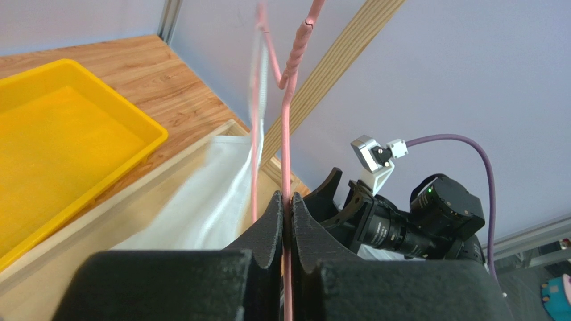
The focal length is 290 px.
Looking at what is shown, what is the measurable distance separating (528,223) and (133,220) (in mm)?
788

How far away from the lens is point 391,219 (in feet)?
1.19

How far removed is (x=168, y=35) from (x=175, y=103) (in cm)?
26.9

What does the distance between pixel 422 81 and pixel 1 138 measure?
760mm

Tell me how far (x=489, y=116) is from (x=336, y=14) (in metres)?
0.36

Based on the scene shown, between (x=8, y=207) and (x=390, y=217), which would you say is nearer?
(x=390, y=217)

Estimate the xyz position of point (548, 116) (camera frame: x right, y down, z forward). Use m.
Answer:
(0.450, -0.082, 0.498)

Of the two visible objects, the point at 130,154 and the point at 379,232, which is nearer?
the point at 379,232

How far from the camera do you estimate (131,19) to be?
762 mm

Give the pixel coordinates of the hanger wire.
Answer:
(285, 133)

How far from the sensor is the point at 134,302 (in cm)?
3.0

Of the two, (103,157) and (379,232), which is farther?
(103,157)

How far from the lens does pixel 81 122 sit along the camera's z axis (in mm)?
570

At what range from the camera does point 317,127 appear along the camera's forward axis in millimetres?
735

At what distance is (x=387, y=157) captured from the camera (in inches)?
13.73

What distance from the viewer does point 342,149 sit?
2.395 feet

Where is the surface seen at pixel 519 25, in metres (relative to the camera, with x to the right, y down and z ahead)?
(0.368, -0.222, 0.459)

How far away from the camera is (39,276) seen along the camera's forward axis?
411 millimetres
